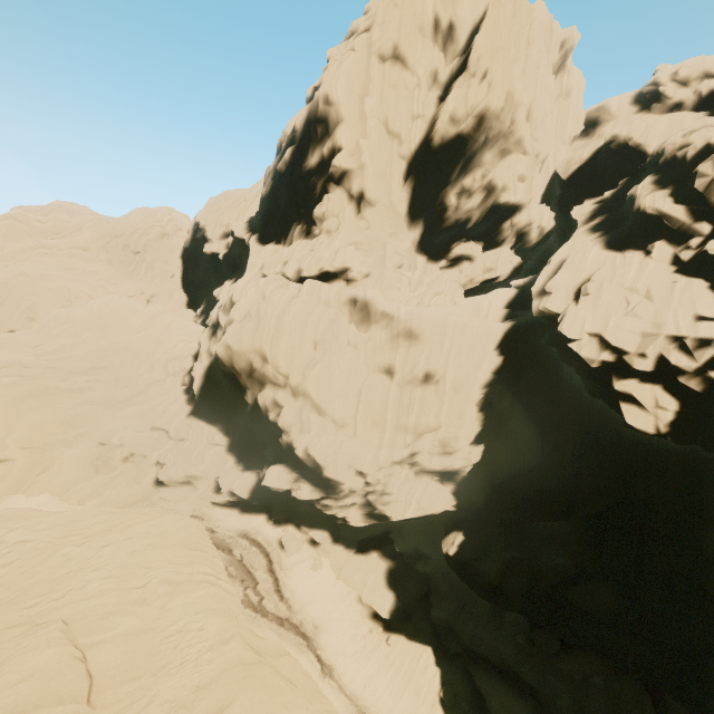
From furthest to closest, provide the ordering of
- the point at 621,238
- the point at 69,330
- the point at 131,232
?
1. the point at 131,232
2. the point at 69,330
3. the point at 621,238

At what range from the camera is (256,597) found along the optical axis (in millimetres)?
21391

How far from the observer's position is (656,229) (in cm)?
2083

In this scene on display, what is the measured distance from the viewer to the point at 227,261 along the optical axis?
3772 centimetres

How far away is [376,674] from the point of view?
1920 cm

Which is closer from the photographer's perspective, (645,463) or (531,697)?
(645,463)

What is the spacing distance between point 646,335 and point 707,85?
30786mm

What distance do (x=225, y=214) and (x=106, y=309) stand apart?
16448 mm

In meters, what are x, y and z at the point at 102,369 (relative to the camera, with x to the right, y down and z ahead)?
(-21.88, 1.10, 30.64)

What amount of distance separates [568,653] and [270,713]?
18.2 meters

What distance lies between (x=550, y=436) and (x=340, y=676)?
17.0 meters

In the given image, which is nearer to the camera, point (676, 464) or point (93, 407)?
point (676, 464)

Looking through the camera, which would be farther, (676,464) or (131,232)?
(131,232)

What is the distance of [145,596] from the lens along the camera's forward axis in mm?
10336

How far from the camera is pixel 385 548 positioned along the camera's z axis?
25.9 metres

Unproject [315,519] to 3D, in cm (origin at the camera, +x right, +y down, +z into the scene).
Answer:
(-311, 1208, 2658)

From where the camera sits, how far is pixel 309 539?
25547 mm

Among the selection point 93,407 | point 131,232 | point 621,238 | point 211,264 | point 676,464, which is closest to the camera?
point 676,464

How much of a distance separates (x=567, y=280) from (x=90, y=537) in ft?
86.3

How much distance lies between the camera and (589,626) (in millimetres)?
17250

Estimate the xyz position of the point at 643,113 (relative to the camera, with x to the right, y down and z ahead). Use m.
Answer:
(26.83, -22.85, 33.47)

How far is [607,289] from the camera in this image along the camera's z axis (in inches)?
755

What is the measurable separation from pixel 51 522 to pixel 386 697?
18024mm
